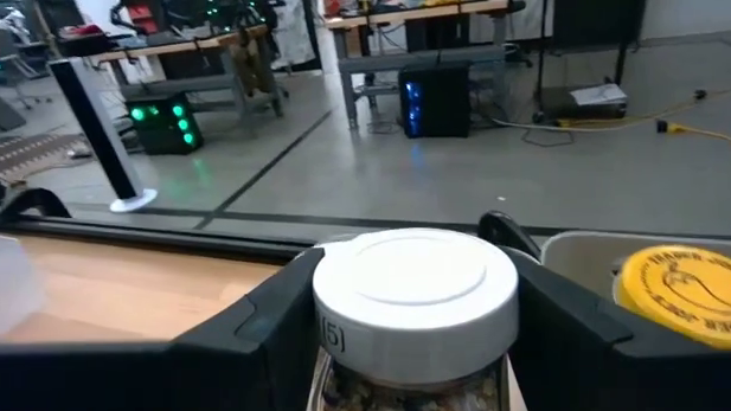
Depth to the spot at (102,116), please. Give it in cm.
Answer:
About 258.1 cm
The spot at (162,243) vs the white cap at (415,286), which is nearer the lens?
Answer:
The white cap at (415,286)
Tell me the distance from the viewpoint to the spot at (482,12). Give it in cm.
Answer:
About 269.3 cm
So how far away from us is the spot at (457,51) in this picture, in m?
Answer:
About 2.752 m
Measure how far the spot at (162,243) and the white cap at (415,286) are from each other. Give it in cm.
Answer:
About 43.3 cm
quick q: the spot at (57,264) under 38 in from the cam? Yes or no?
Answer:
Yes
